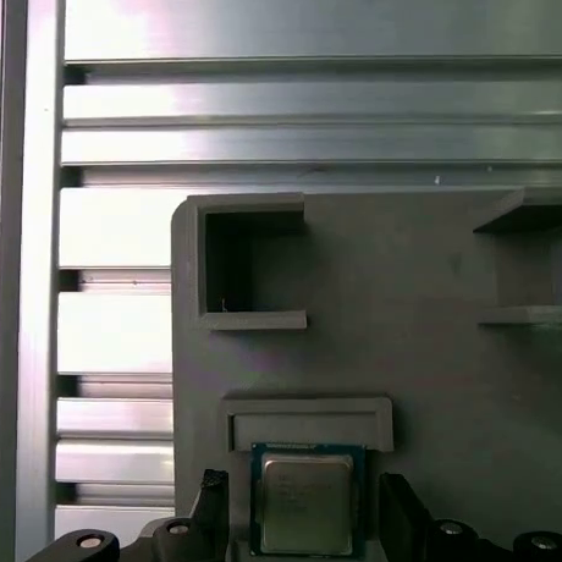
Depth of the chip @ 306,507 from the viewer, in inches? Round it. 6
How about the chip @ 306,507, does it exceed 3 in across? no
